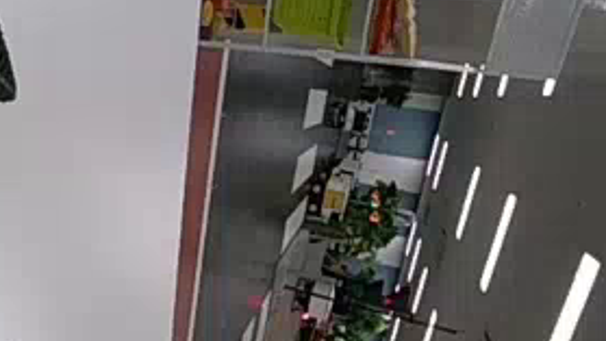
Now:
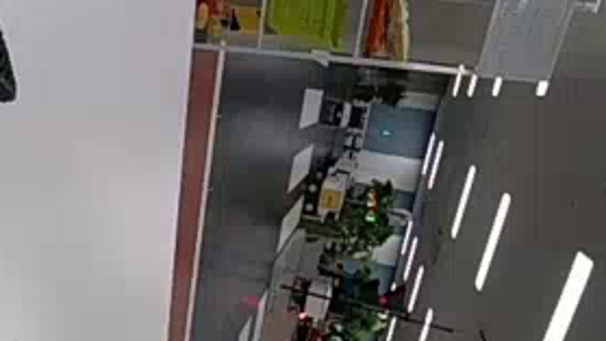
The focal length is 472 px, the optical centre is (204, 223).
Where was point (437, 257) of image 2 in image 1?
[442, 258]
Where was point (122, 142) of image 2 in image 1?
[127, 133]
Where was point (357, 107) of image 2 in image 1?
[360, 111]
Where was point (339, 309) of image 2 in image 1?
[343, 310]
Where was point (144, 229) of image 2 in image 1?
[148, 223]
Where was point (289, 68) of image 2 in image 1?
[295, 67]
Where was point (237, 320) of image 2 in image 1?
[241, 320]
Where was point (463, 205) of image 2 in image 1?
[468, 205]
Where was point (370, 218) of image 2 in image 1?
[374, 219]
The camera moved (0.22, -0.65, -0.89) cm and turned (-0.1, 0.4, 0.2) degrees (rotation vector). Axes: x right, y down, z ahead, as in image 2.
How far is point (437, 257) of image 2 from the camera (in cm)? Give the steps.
Match in image 1: (442, 258)
Lens distortion: small
Without the rotation = (442, 258) rotated by (0.1, -0.4, -0.2) degrees = (438, 256)
Shift in x = 438 - 437 = 1 px, too small to triangulate
Depth ≈ 821.9 cm
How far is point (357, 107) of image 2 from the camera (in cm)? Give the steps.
Match in image 1: (360, 111)
Lens distortion: small
Without the rotation = (360, 111) rotated by (0.1, -0.4, -0.2) degrees = (356, 110)
Shift in y = 110 - 107 = 3 px, too small to triangulate
Depth ≈ 833.9 cm
